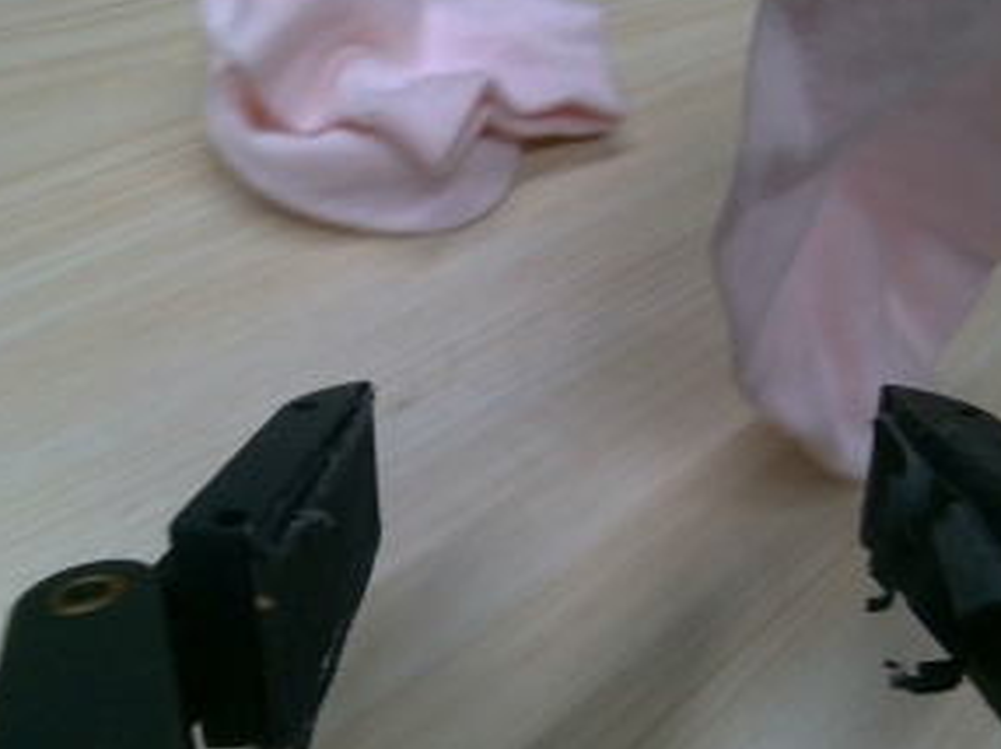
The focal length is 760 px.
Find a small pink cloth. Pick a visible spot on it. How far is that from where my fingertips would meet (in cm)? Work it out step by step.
Where the fingertips would meet: pixel (621, 446), depth ~ 11.4 cm
Small pink cloth: pixel (390, 75), depth ~ 15.4 cm
Forward = object depth - fingertip depth = 15.4 - 11.4 = 4.0 cm
Right of the fingertips ~ -4.4 cm
Down from the fingertips ~ -7.3 cm
Straight-line distance = sqrt(forward**2 + right**2 + down**2) = sqrt(4.0**2 + (-4.4)**2 + (-7.3)**2) = 9.4 cm
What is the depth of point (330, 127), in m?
0.15
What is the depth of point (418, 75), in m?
0.16
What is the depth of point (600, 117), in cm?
17.7
